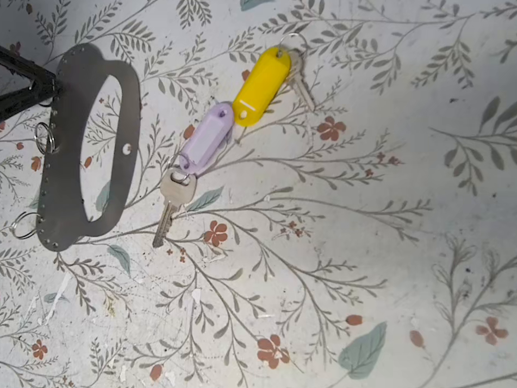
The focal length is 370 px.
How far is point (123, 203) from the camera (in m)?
0.263
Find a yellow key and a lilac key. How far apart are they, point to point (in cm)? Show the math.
Yellow key: pixel (271, 69), depth ~ 22.4 cm
Lilac key: pixel (212, 133), depth ~ 23.7 cm
Gap in the image plane ~ 4.9 cm
Depth gap = 23.7 - 22.4 = 1.3 cm
Distance = sqrt(gap in the image plane**2 + depth gap**2) = sqrt(4.9**2 + 1.3**2) = 5.1 cm
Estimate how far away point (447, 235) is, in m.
0.189
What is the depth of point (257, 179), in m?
0.229
